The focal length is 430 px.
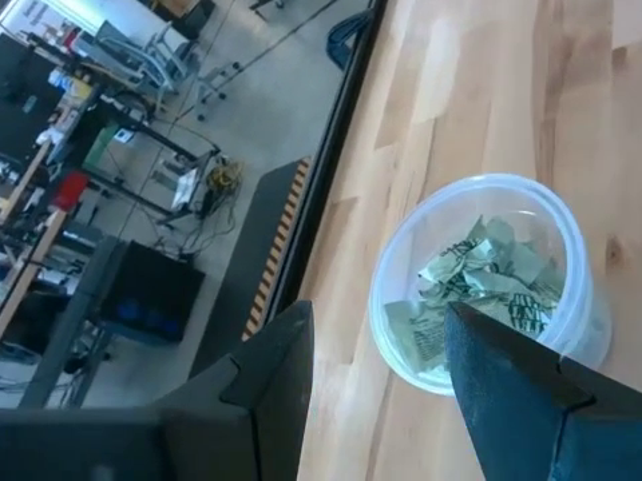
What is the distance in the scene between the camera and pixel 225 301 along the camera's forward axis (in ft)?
7.652

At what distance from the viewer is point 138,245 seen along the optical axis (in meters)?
2.496

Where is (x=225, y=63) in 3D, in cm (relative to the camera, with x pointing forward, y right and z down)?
(388.7, -84.4, -157.2)

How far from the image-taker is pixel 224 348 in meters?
2.134

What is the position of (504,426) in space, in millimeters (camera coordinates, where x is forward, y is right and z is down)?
(74, 32, 33)

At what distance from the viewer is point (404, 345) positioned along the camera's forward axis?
0.634 ft

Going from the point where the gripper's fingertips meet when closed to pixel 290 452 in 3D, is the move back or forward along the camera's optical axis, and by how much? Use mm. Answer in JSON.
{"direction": "back", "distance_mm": 27}

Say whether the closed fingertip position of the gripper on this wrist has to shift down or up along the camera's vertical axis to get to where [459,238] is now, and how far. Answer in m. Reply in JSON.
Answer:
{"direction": "up", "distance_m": 0.021}

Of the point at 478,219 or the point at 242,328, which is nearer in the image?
the point at 478,219

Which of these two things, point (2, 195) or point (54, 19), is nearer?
point (2, 195)

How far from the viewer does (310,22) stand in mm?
3282

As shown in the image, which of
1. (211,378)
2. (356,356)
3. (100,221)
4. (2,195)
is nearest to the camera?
(211,378)

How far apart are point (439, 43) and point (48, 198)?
3.727 m

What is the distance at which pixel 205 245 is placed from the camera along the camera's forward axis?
2.874 m

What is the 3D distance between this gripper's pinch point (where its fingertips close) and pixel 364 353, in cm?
23.1

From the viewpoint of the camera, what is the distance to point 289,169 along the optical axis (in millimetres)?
2440

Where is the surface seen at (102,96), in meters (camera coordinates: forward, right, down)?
(2.842, -1.403, -0.924)

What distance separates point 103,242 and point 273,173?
3.559 feet

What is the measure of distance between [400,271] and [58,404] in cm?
327.1

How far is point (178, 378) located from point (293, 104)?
178.3cm

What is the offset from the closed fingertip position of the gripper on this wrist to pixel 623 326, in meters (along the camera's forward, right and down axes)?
(0.100, 0.137, 0.023)

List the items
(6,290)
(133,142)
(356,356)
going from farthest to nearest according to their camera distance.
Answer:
(133,142), (6,290), (356,356)

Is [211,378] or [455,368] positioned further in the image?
[455,368]

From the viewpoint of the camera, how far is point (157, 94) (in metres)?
3.947

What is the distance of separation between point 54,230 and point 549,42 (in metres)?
2.759

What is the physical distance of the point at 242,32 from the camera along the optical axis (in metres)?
3.948

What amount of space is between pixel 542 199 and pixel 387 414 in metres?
0.182
